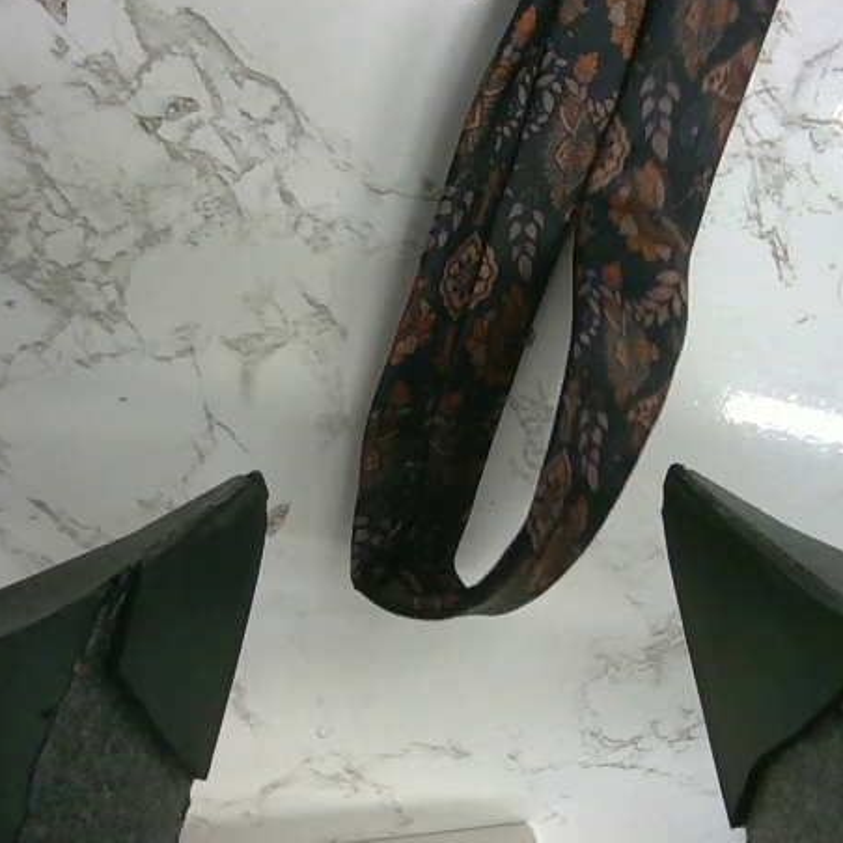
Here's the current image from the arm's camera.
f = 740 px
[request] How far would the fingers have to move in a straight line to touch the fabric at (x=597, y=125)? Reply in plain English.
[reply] The fabric at (x=597, y=125) sits 9.4 cm from the gripper's fingertips.
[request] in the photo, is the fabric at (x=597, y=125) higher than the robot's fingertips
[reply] Yes.
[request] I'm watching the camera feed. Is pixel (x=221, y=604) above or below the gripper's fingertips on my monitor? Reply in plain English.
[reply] Pixel (x=221, y=604) appears below the gripper's fingertips in the photo.
